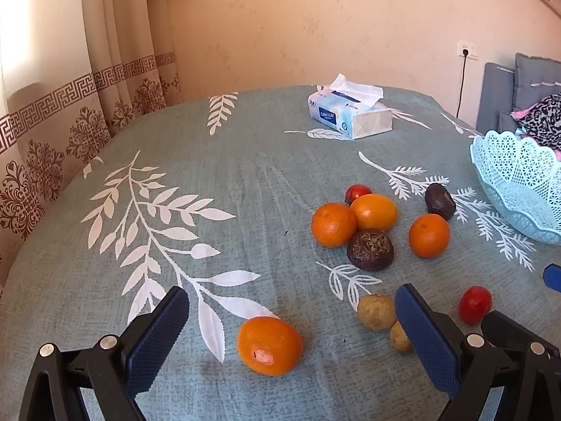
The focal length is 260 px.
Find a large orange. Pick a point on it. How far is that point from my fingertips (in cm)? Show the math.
Where the fingertips would meet: at (290, 281), depth ≈ 13.1 cm
Large orange: at (334, 222), depth ≈ 20.7 cm
Ahead = object depth - fingertip depth = 20.7 - 13.1 = 7.6 cm
Right of the fingertips ≈ 3.6 cm
Down from the fingertips ≈ -2.8 cm
Straight-line distance = √(ahead² + right² + down²) = √(7.6² + 3.6² + (-2.8)²) = 8.9 cm
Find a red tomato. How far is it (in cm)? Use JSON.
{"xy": [477, 299], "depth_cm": 14.4}
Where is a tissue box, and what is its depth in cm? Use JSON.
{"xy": [336, 109], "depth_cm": 37.4}
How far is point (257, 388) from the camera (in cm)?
13.2
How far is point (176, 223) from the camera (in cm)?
25.5
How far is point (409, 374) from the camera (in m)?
0.130
